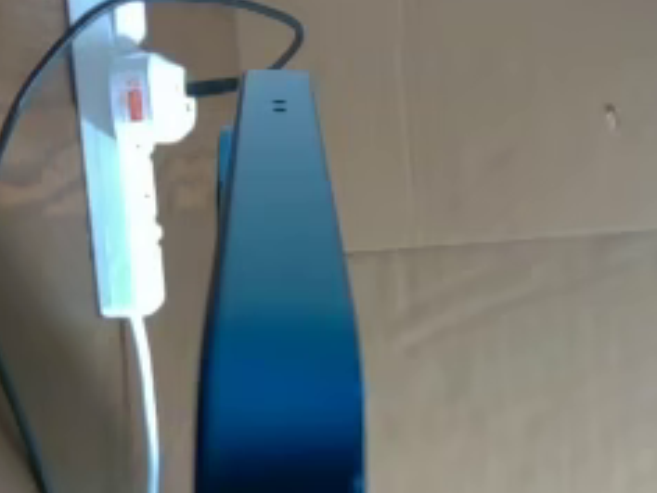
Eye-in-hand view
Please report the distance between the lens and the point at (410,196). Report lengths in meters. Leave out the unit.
0.928
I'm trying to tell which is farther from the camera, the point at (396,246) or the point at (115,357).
point at (396,246)
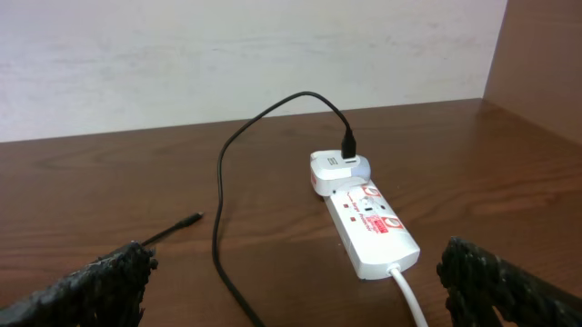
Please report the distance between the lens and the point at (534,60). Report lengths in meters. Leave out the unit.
0.543
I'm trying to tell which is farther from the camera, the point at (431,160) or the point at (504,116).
point at (504,116)
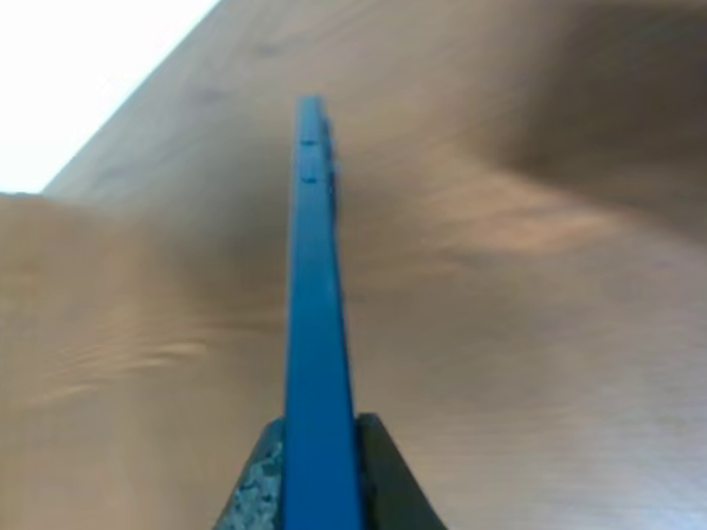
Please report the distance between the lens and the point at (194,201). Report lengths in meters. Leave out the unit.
0.505
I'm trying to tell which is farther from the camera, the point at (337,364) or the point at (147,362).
point at (147,362)
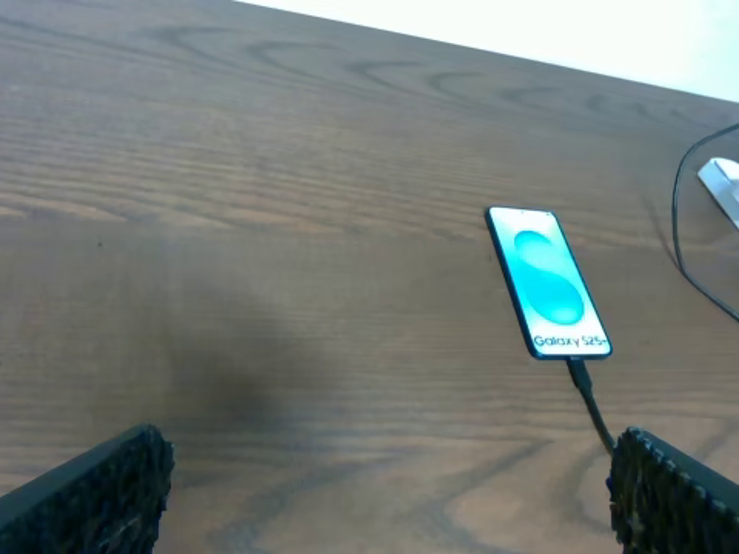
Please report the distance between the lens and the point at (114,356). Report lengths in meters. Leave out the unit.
0.300
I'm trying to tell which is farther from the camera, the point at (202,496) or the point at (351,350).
point at (351,350)
